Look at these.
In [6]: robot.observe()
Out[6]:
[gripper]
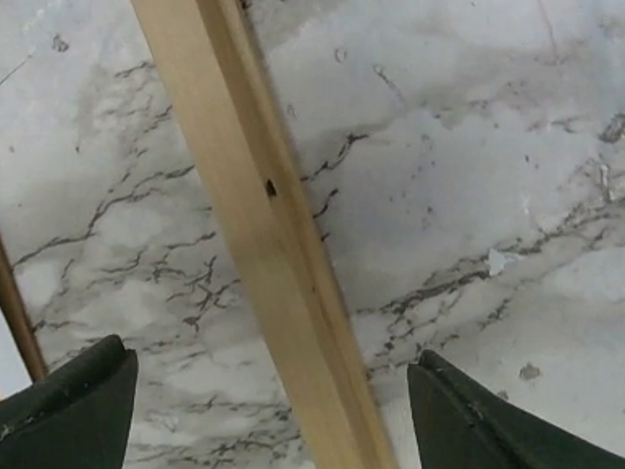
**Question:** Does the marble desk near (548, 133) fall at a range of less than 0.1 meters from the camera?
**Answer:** No.

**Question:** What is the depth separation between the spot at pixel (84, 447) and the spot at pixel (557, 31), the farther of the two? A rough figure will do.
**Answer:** Roughly 0.04 meters.

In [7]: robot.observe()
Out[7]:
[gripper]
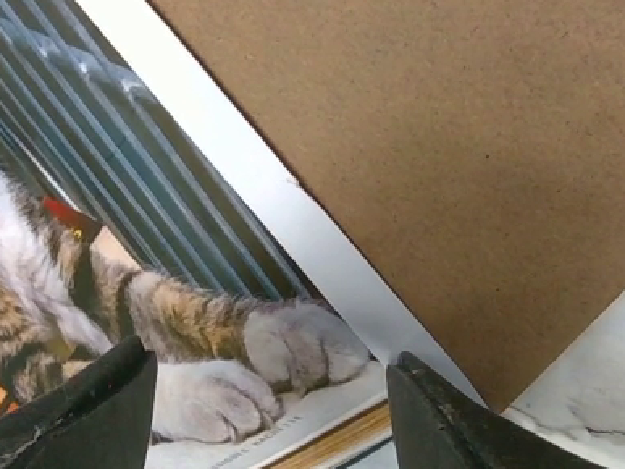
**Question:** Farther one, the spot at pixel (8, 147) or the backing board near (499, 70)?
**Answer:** The spot at pixel (8, 147) is further.

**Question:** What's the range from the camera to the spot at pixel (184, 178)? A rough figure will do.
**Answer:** 0.15 meters, roughly.

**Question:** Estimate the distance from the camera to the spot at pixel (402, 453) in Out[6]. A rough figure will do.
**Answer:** I'd say 0.20 meters.

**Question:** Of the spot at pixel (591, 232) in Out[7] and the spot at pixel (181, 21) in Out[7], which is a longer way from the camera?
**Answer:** The spot at pixel (181, 21) in Out[7] is farther.

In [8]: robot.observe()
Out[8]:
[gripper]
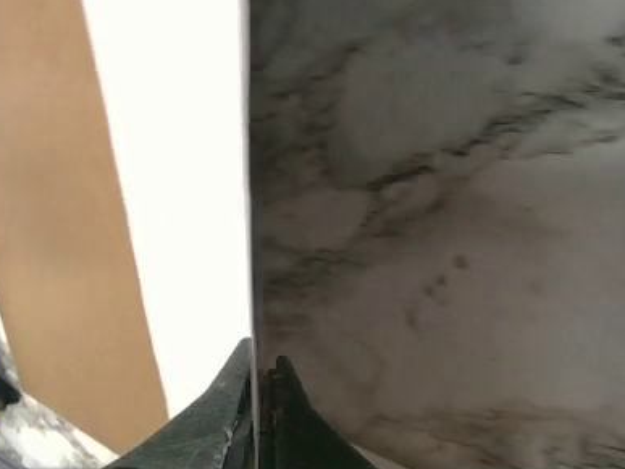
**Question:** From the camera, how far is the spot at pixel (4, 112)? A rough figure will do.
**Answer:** It's roughly 0.46 meters from the lens.

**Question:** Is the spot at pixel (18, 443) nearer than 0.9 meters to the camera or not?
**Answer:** Yes.

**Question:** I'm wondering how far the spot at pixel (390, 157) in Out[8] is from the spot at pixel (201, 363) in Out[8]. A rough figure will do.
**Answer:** Around 0.19 meters, point to point.

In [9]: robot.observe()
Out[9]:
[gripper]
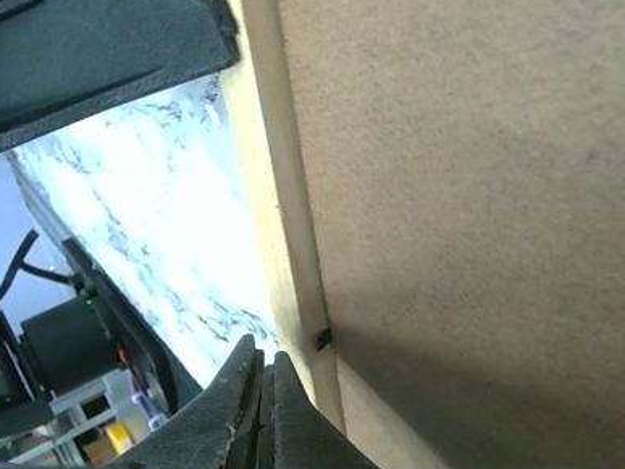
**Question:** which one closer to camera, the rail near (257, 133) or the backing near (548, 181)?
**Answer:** The backing is nearer the lens.

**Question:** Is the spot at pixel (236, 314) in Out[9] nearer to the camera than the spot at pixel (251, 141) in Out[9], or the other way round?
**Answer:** Going with the spot at pixel (251, 141) in Out[9].

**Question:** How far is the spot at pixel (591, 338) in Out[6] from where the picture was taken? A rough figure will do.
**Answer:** 0.18 meters, roughly.

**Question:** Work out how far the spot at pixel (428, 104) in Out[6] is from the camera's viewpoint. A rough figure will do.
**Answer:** Looks like 0.16 meters.

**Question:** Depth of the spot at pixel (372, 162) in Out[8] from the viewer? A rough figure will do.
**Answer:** It's about 0.24 meters away.

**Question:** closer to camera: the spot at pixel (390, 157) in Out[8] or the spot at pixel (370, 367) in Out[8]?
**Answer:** The spot at pixel (390, 157) in Out[8], it seems.

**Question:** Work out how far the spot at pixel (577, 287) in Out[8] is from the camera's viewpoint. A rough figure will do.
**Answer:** Its depth is about 0.20 meters.

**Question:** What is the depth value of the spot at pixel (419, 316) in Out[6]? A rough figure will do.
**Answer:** It's roughly 0.19 meters from the lens.

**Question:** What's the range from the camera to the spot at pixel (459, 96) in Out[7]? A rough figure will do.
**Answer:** 0.12 meters.

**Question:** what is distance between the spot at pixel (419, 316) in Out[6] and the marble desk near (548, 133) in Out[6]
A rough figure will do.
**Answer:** Somewhere around 0.06 meters.

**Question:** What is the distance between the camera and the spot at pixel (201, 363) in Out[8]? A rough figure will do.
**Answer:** The spot at pixel (201, 363) in Out[8] sits about 0.37 meters away.

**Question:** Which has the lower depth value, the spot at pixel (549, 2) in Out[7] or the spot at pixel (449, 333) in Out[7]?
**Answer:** The spot at pixel (549, 2) in Out[7] is nearer.

